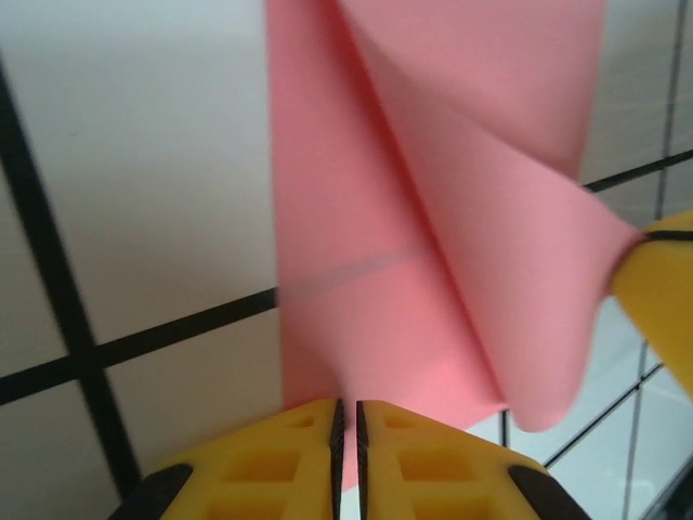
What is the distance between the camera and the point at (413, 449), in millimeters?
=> Estimated at 69 millimeters.
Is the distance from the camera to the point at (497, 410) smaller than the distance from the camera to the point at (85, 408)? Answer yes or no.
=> No
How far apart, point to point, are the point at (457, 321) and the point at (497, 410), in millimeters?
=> Looks like 39 millimeters.
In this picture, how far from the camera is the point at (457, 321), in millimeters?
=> Around 112 millimeters.
